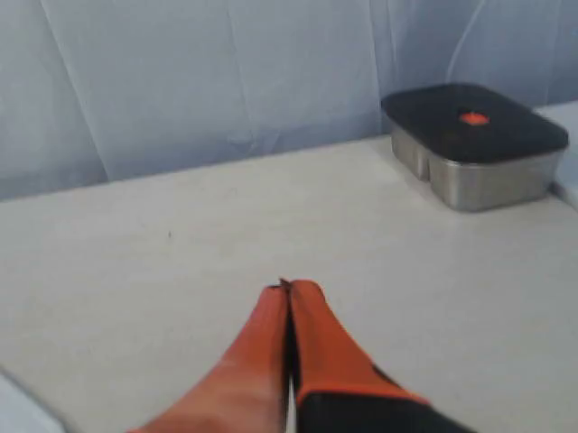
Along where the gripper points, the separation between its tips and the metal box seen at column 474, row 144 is 37.8 centimetres.
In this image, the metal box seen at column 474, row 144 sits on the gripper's right.
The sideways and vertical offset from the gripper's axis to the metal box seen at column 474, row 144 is 20.8 centimetres to the right and 4.3 centimetres down.
